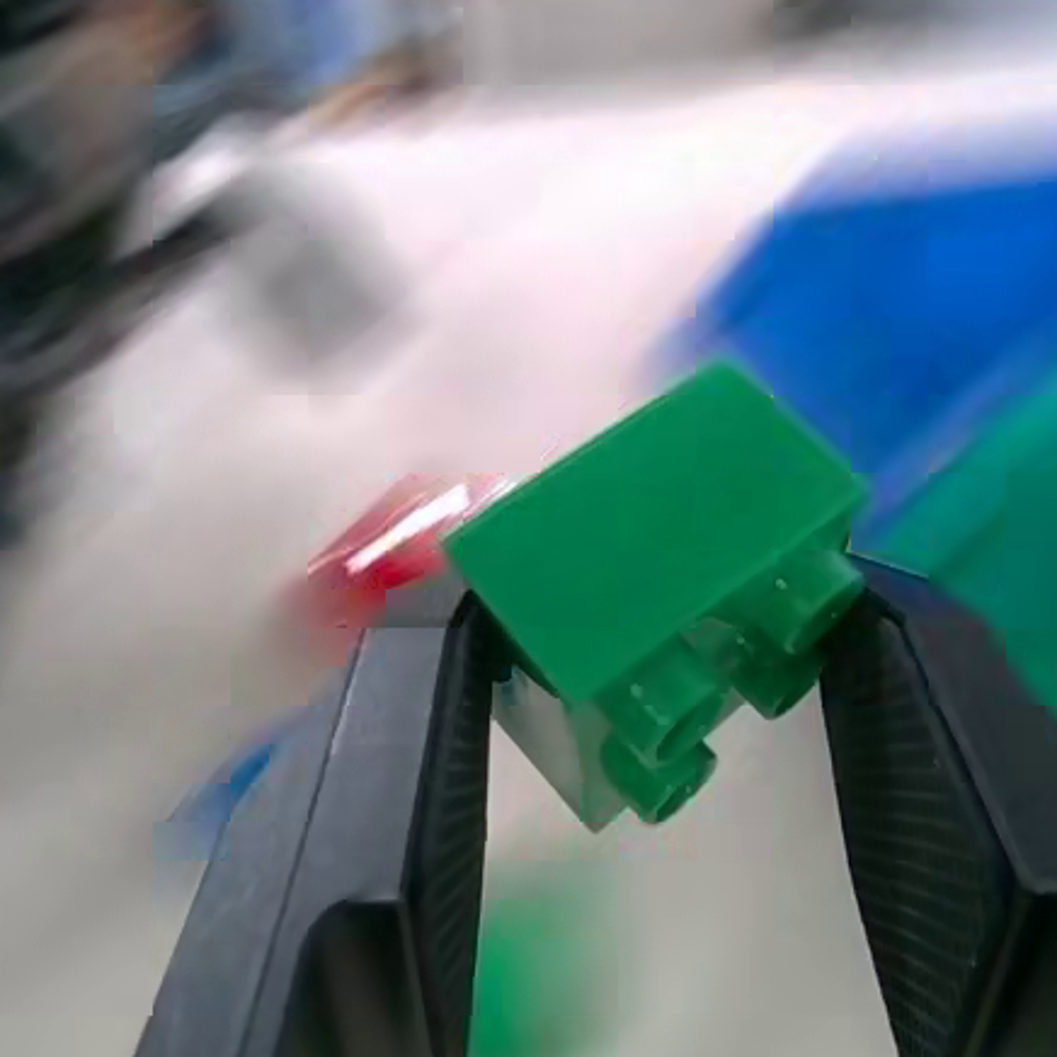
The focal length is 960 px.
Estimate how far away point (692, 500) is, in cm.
8.6
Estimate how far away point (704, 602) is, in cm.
8.0
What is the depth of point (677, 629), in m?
0.079
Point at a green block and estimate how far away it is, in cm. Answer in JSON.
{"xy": [663, 578], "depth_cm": 8.2}
